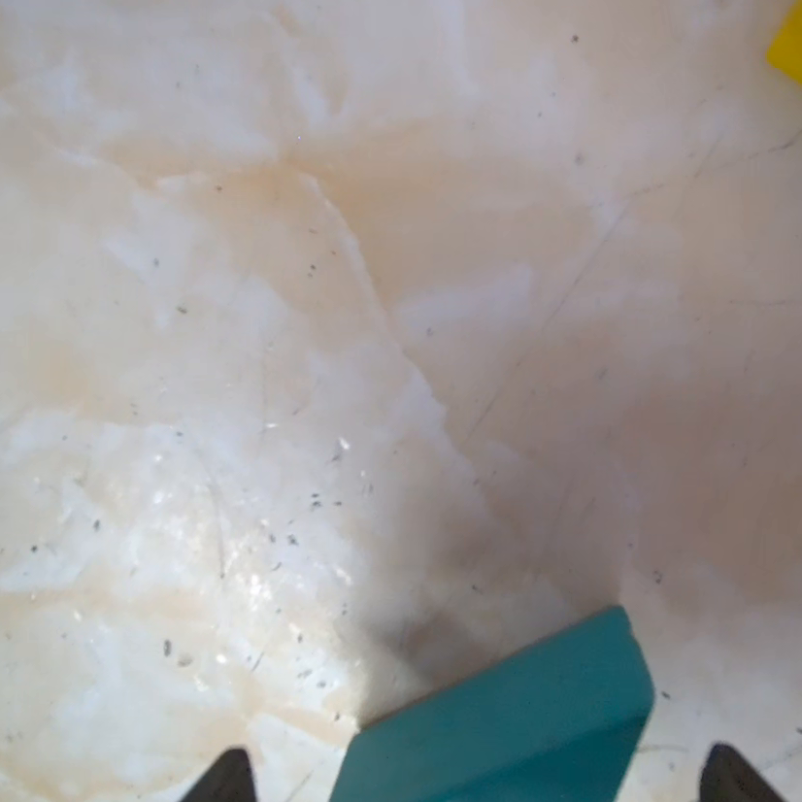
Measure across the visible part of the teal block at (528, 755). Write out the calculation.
Real span ≈ 4.2 cm
Endpoints: (408, 707), (617, 790)
Span in pixels = √((617 − 408)² + (790 − 707)²) = 225 px
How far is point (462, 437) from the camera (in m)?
0.123
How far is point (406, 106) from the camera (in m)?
0.114
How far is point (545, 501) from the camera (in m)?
0.124
